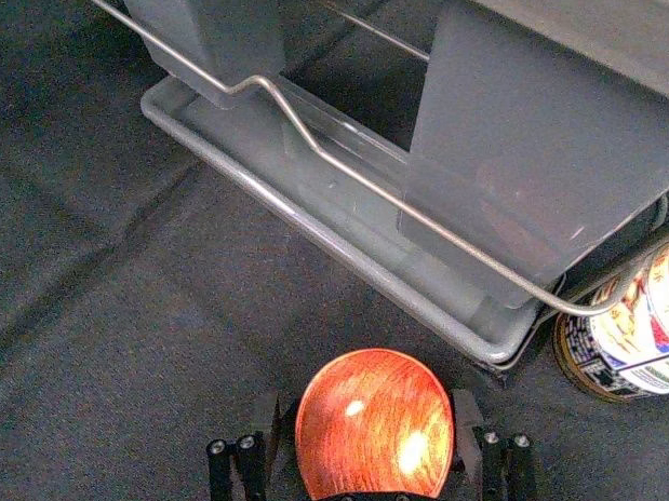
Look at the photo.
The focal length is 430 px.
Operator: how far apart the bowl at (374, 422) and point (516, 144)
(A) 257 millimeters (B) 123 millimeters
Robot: (B) 123 millimeters
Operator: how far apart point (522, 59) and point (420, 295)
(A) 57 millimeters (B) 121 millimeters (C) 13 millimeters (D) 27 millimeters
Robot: (B) 121 millimeters
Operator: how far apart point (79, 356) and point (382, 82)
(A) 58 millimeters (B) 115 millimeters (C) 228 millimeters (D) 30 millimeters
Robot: (C) 228 millimeters
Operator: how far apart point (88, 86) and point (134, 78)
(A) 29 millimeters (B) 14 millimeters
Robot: (A) 29 millimeters
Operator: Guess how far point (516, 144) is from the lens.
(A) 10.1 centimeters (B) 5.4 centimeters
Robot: (A) 10.1 centimeters
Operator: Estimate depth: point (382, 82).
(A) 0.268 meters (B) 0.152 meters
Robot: (A) 0.268 meters
